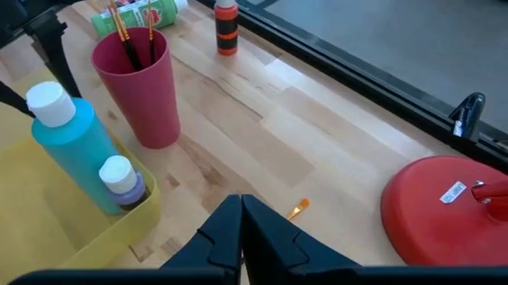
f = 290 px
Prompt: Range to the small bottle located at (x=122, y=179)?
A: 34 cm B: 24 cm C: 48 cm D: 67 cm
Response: B: 24 cm

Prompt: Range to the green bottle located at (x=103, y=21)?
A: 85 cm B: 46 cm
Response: B: 46 cm

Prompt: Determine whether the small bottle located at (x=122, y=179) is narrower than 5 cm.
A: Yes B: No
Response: A: Yes

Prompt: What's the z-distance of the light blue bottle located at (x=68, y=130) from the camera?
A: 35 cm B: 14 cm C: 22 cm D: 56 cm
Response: C: 22 cm

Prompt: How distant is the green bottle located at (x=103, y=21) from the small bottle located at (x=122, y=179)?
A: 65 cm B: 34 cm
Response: B: 34 cm

